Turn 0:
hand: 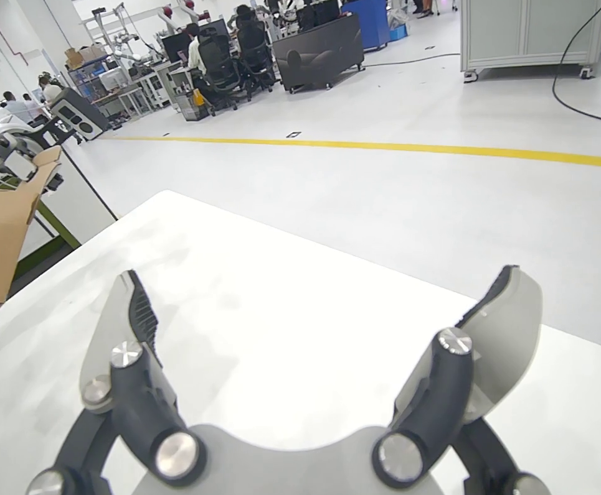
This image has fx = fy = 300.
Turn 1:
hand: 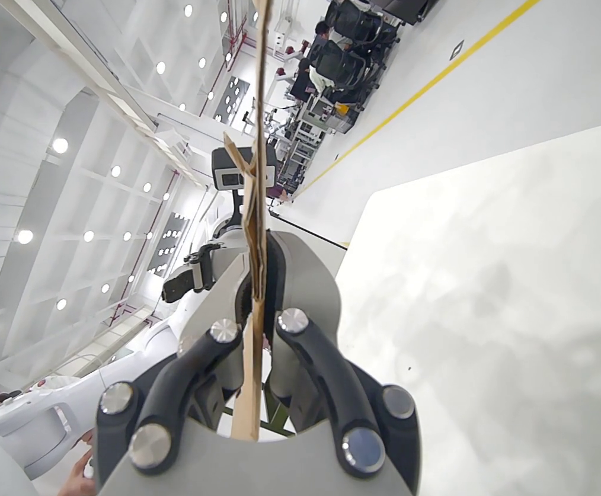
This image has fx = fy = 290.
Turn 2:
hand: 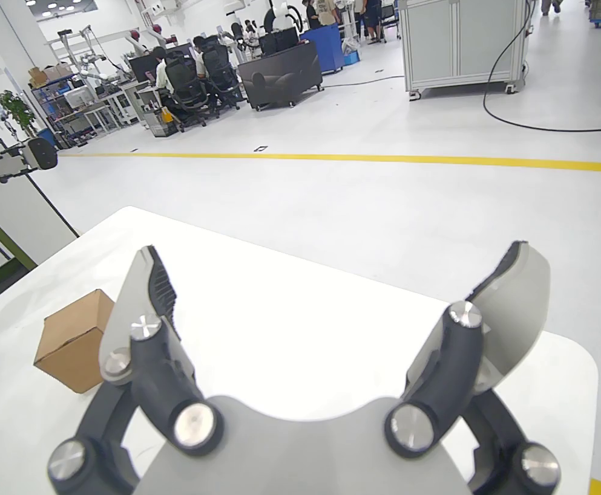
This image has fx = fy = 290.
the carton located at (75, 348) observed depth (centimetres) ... 35
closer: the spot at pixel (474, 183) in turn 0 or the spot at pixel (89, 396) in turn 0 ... spot at pixel (89, 396) in turn 0
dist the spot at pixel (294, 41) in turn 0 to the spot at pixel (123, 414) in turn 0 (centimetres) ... 325
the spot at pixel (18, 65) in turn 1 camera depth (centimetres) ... 260
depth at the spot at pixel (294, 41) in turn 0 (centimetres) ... 267
